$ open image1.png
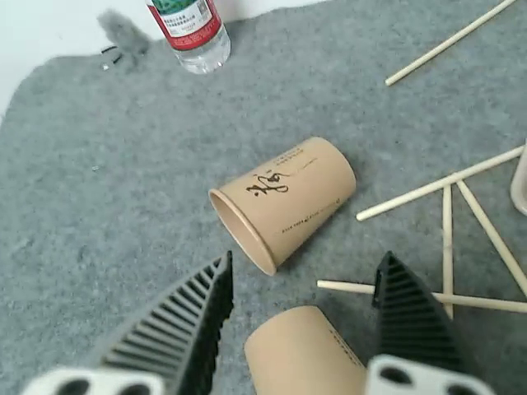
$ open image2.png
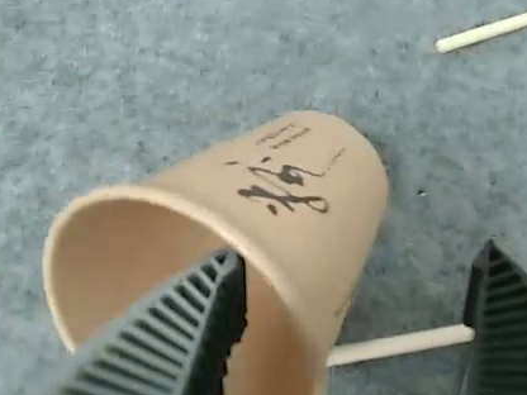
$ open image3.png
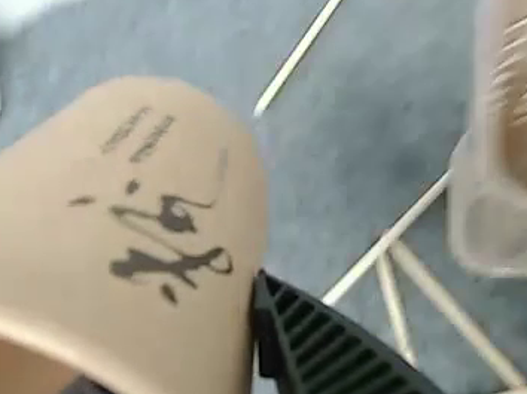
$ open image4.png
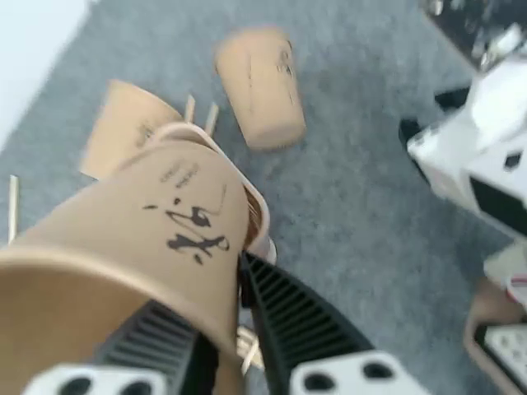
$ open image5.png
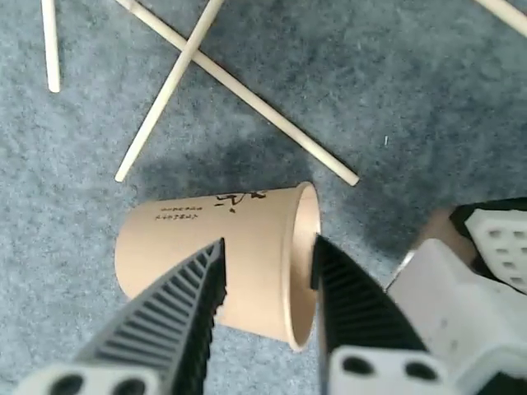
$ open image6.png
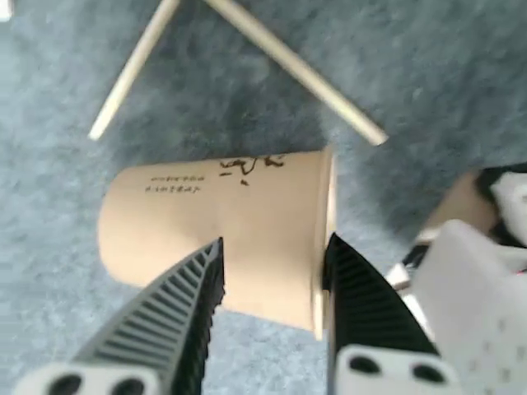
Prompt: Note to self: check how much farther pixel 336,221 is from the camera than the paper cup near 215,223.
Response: 5.4 centimetres.

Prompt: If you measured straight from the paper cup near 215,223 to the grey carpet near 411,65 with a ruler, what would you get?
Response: 10.8 centimetres.

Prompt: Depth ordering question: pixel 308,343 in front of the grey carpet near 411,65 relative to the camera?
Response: No.

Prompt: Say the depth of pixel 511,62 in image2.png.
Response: 24.3 centimetres.

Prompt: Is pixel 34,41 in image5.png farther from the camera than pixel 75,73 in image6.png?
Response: Yes.

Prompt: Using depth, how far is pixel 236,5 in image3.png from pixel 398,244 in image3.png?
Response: 20.0 centimetres.

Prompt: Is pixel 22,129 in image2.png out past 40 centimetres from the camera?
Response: No.

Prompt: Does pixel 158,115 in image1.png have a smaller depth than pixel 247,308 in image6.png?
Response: No.

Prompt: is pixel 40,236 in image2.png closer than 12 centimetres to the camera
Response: No.

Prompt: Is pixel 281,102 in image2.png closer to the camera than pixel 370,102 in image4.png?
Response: Yes.

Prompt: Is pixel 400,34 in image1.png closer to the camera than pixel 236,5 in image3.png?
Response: Yes.

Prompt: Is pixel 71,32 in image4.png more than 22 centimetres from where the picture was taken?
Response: Yes.

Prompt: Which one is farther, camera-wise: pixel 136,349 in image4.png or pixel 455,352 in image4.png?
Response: Pixel 455,352 in image4.png.

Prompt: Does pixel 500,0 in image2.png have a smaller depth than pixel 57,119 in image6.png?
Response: No.

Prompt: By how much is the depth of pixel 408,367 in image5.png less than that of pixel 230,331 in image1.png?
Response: 19.5 centimetres.

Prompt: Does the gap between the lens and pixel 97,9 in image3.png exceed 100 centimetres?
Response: No.

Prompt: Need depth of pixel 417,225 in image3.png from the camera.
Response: 35.9 centimetres.

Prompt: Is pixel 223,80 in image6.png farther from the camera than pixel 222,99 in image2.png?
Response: No.

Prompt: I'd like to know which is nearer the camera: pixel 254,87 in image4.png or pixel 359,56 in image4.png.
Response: Pixel 254,87 in image4.png.

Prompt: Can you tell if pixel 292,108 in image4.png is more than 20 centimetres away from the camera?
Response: Yes.

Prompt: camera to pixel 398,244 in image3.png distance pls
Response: 35.8 centimetres.

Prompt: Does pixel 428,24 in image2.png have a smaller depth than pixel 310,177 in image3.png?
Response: Yes.

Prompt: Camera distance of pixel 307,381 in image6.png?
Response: 23.3 centimetres.

